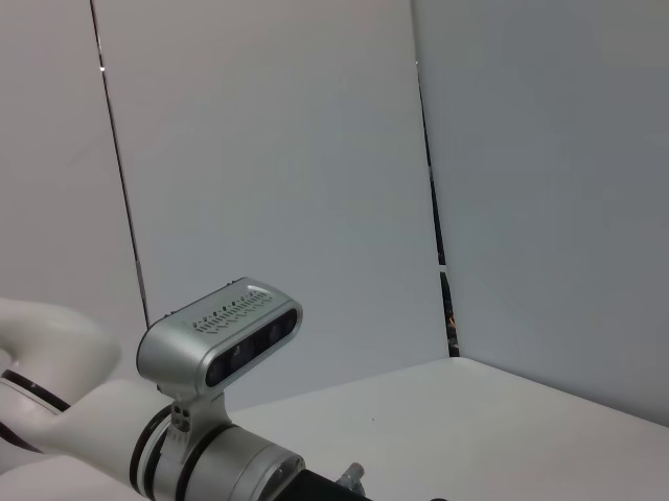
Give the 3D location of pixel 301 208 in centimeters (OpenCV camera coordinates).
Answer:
(-5.1, -5.6, 81.2)

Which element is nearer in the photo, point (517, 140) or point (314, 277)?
point (517, 140)

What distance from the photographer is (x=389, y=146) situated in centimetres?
85.2

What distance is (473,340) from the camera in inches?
34.77

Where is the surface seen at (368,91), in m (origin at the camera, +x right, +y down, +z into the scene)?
(0.036, -0.212, 0.834)

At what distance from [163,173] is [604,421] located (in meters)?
0.545

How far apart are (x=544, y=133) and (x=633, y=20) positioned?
148 millimetres

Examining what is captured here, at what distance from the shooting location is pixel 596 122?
0.619 metres

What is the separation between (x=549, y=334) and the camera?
28.99 inches

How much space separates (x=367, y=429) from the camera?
26.80 inches

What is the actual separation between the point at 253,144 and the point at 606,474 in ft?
1.712

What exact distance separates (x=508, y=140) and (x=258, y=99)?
0.303m

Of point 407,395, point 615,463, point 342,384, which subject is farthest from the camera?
point 342,384

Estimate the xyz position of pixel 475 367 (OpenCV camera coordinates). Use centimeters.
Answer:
(17.9, 15.6, 85.0)

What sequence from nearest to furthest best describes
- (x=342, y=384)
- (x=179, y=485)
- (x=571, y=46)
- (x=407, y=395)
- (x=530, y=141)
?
(x=179, y=485)
(x=571, y=46)
(x=530, y=141)
(x=407, y=395)
(x=342, y=384)

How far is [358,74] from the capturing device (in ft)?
2.709

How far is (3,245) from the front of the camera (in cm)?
68.8

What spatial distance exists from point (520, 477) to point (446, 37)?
0.534 m

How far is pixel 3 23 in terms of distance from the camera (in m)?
0.669

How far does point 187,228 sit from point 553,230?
1.383 ft

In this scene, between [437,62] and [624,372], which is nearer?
[624,372]

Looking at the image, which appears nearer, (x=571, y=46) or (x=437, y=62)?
(x=571, y=46)

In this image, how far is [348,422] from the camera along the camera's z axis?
71.0 cm
